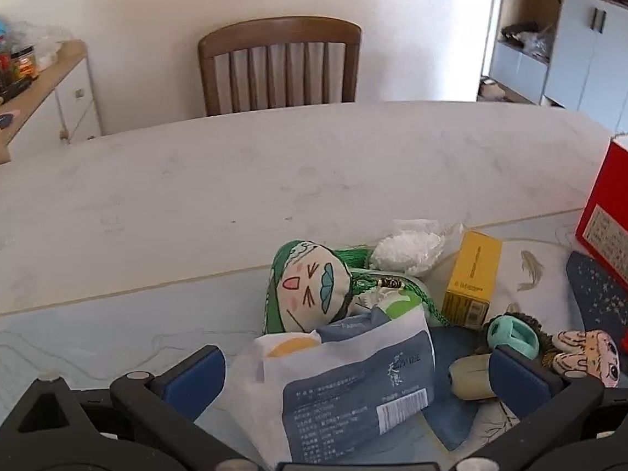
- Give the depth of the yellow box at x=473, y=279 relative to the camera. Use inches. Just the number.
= 10.6
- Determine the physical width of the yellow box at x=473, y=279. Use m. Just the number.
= 0.031
